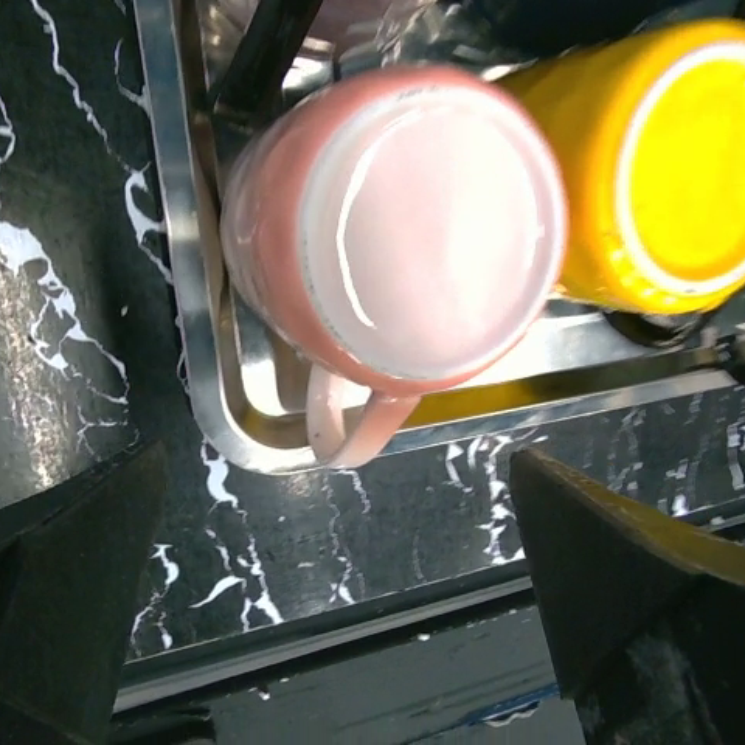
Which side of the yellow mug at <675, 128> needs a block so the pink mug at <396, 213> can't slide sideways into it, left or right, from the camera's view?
left
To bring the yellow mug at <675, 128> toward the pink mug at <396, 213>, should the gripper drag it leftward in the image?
yes
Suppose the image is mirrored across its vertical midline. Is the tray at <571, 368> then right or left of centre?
left
